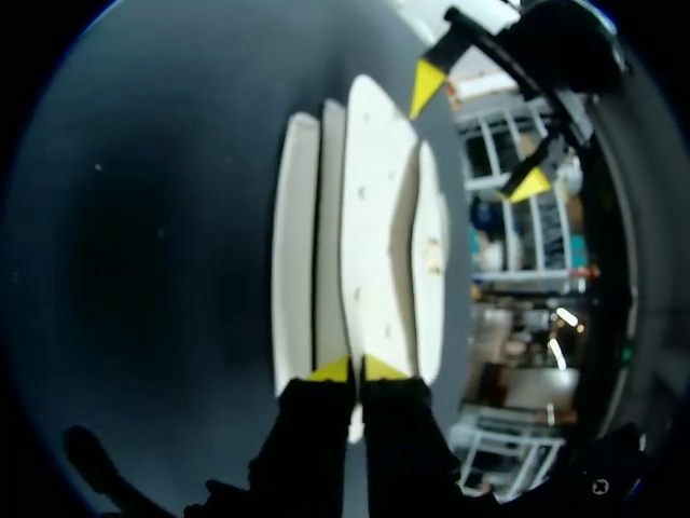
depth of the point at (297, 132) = 13.5 cm
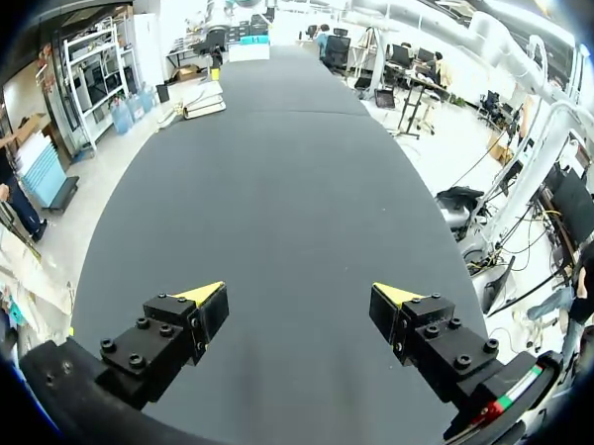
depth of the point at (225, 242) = 29.0 cm
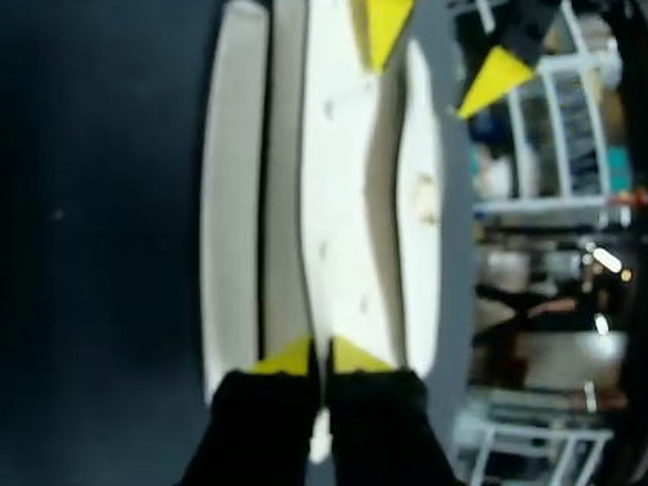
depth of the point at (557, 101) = 197.3 cm
